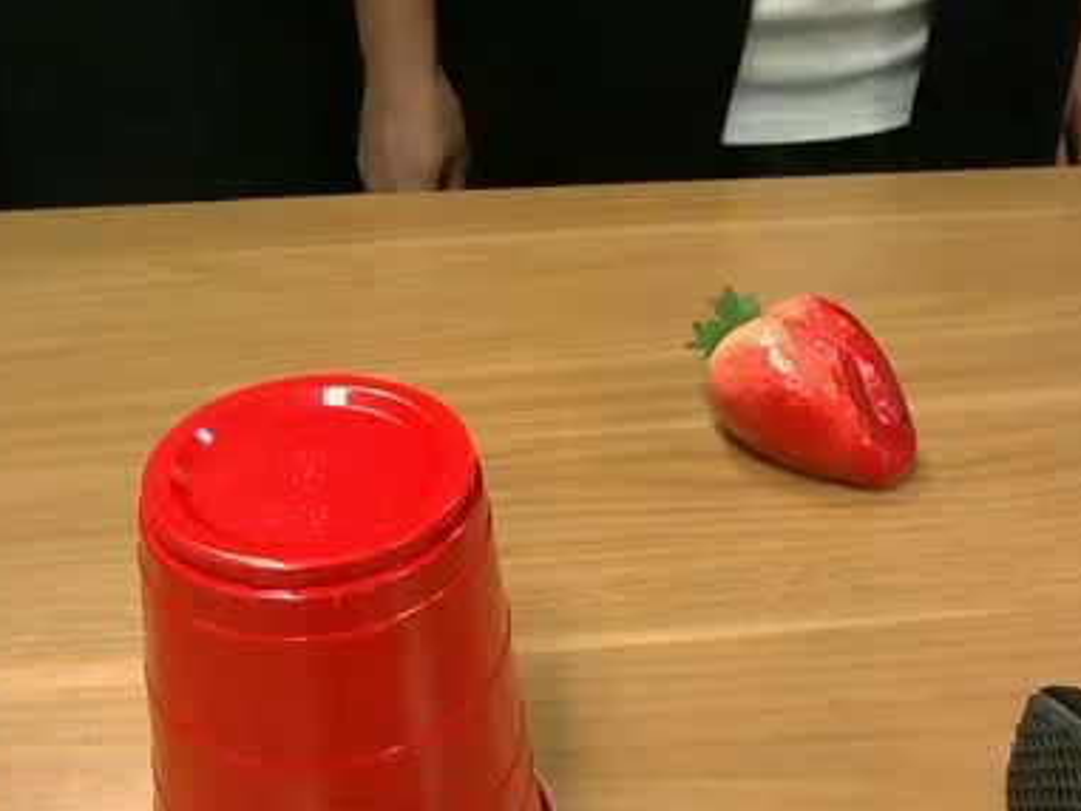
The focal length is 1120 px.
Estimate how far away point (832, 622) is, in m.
0.325
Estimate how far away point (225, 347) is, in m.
0.470
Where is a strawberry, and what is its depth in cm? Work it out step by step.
Pixel: (801, 384)
Endpoints: (708, 365), (906, 404)
Size in the image = √((906 − 708)² + (404 − 365)²) = 202 px
Physical size ≈ 6.7 cm
Depth = focal length × physical size ÷ size in the image = 1120 × 6.7 ÷ 202 = 37.1 cm
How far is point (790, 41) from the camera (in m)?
0.660
